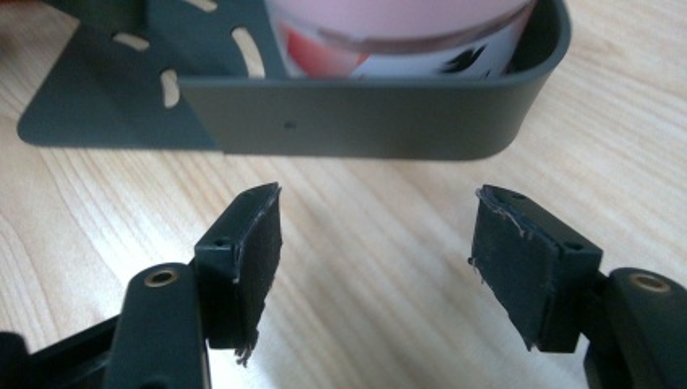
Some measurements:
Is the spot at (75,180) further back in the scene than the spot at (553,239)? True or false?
True
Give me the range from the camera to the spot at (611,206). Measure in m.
About 0.121 m
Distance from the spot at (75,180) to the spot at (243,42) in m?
About 0.097 m
